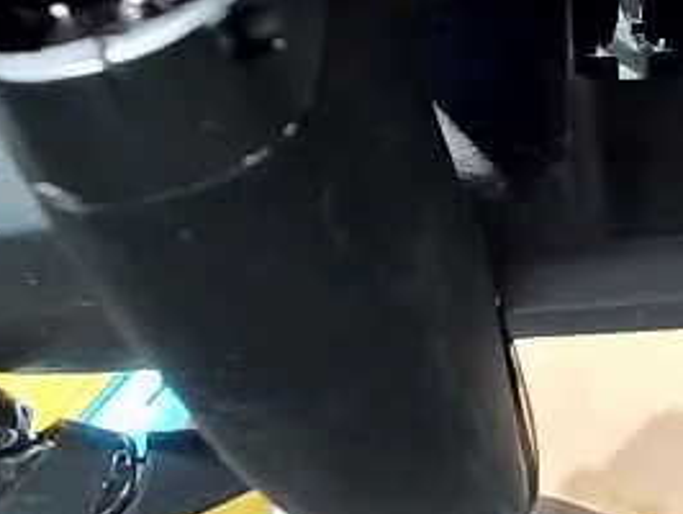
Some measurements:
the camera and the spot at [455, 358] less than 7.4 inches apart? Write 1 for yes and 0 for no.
1
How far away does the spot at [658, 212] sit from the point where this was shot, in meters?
0.088 meters
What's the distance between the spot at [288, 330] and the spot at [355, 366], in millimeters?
8 millimeters
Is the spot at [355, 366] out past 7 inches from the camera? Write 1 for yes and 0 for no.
0
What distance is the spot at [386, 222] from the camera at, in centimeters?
6.7 centimeters
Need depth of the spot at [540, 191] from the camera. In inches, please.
3.6 inches
